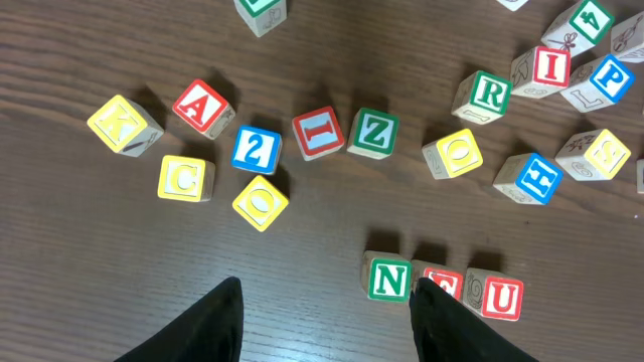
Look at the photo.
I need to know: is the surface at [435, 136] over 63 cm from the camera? no
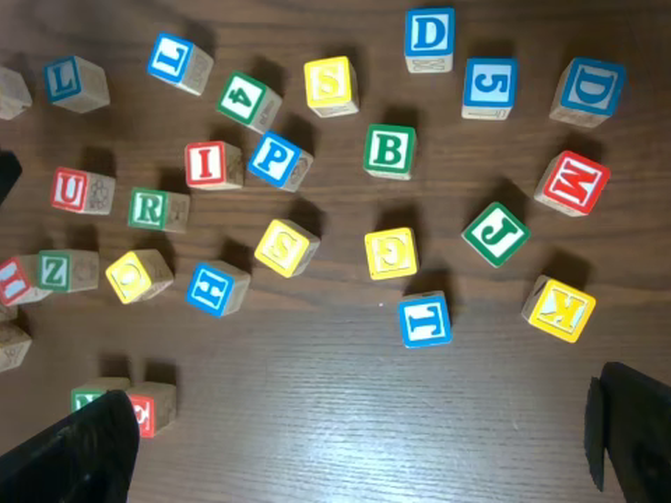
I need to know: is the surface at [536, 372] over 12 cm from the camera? yes
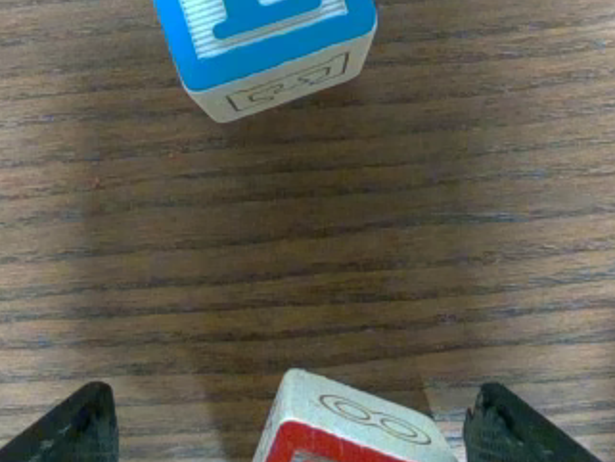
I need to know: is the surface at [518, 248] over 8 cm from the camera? yes
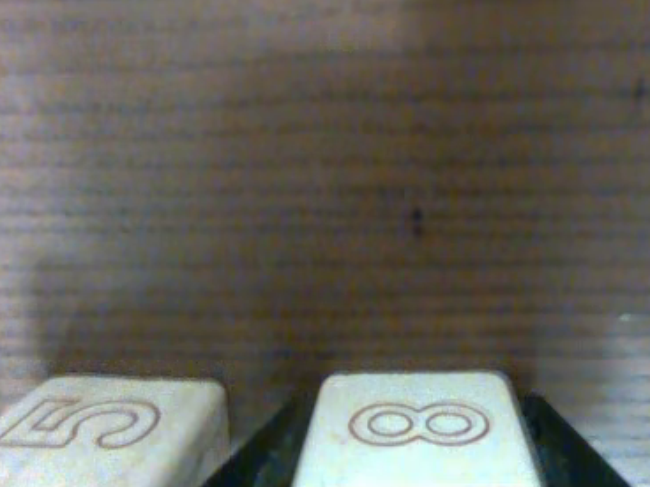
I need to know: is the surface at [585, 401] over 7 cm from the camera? yes
